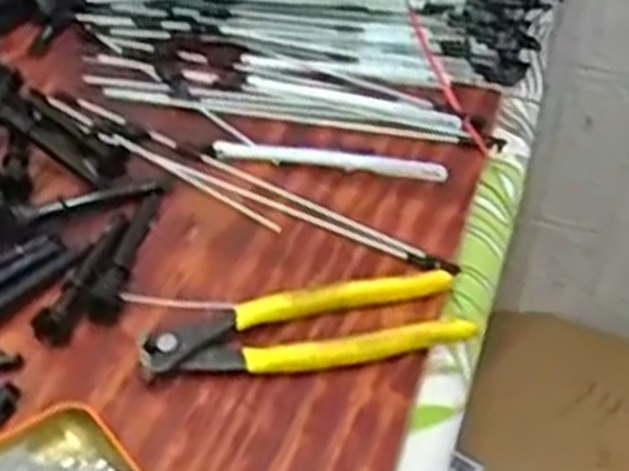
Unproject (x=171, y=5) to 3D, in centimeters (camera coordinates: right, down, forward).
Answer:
(-10.6, -17.0, 74.9)

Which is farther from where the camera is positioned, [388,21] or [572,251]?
[572,251]

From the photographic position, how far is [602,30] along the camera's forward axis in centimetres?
101.2

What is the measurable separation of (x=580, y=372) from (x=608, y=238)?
0.530 ft

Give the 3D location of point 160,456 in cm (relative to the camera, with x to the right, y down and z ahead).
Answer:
(-7.0, 10.1, 47.9)

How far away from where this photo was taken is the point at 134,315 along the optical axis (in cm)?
54.2

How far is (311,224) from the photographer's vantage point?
0.601 metres

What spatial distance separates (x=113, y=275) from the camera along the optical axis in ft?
1.799

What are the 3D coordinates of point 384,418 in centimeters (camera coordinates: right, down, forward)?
(3.4, 8.8, 50.4)

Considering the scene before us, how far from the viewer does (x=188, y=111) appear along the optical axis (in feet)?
2.218

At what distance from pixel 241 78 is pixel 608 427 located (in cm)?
57.3

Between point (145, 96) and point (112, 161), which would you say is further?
point (145, 96)

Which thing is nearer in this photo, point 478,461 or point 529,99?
point 529,99

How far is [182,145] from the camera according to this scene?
0.650 m

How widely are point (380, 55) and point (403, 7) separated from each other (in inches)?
1.64

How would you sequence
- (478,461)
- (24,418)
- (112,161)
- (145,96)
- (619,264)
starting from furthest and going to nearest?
1. (619,264)
2. (478,461)
3. (145,96)
4. (112,161)
5. (24,418)

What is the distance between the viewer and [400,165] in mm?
624

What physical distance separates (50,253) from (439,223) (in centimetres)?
22.6

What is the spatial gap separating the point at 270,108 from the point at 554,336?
0.661 meters

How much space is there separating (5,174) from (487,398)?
25.18 inches

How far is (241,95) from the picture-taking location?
0.684m

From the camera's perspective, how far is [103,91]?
0.687m

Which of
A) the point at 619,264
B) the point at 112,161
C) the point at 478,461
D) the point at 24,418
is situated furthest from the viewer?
the point at 619,264
